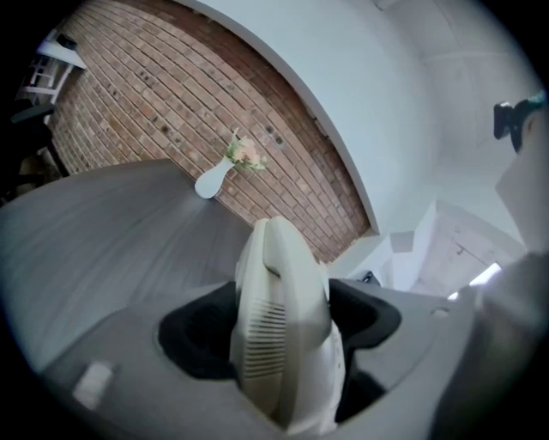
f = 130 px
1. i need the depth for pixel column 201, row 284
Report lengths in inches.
10.0 in
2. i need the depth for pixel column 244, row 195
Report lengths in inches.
27.7 in
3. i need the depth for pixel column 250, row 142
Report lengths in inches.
19.3 in
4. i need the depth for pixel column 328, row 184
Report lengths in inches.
31.6 in
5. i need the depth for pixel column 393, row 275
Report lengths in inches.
61.7 in
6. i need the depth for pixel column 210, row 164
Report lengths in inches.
23.2 in
